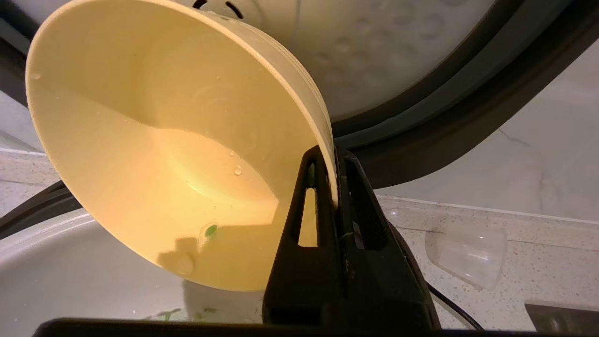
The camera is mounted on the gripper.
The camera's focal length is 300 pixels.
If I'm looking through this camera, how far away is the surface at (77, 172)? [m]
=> The estimated depth of the surface at (77, 172) from the camera is 0.161 metres.
